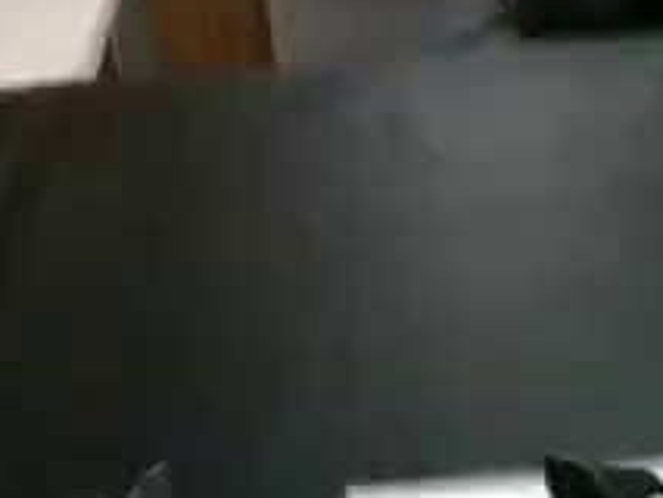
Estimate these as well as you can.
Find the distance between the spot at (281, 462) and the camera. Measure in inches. about 14.2 inches
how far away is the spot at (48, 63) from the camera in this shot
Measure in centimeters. about 69.6 centimeters
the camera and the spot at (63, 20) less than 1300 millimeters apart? yep
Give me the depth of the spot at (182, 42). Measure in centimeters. about 119.9 centimeters
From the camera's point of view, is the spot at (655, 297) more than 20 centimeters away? yep
